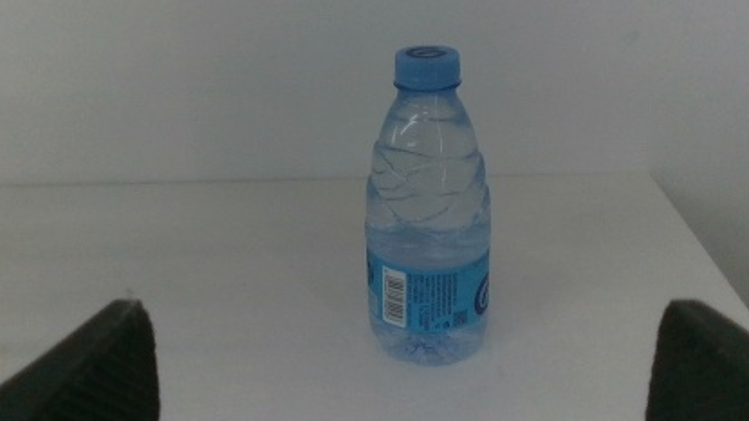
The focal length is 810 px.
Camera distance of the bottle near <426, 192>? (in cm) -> 39.3
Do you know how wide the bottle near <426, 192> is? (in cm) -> 6.1
